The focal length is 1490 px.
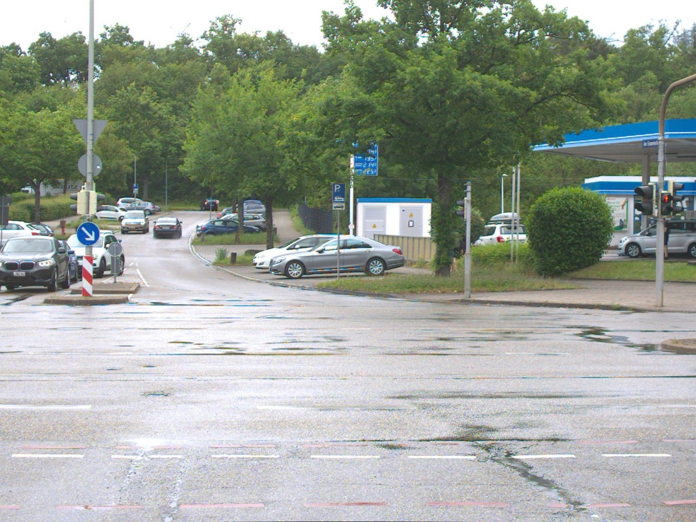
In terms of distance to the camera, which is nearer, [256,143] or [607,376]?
[607,376]

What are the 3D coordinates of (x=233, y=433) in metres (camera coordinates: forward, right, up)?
(12.16, -0.93, -1.39)

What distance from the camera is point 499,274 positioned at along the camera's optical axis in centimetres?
4429

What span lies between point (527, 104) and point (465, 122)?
12.3 ft

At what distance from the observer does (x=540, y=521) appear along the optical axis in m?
8.29

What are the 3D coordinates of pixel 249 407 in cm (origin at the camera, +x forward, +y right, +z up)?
(1381, -91, -135)

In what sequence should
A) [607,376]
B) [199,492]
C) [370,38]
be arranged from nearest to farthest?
[199,492] < [607,376] < [370,38]

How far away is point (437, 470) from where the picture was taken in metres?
10.3

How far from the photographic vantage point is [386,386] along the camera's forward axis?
15957 mm

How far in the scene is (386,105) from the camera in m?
42.2

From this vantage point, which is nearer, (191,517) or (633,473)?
(191,517)

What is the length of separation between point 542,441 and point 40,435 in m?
3.95

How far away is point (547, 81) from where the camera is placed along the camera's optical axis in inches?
1711

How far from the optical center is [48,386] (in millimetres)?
15486

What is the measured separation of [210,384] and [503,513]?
7.78 metres

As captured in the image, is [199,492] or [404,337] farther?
[404,337]

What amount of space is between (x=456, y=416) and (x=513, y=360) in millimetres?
6626

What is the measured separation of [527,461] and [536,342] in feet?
39.7

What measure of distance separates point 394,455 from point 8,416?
3.84 metres

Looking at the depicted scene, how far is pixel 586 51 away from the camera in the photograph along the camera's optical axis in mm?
42823

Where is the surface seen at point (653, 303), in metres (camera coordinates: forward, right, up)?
(36.18, 7.40, -1.02)

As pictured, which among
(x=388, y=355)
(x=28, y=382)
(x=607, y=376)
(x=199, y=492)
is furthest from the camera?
(x=388, y=355)

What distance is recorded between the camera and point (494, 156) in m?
45.9
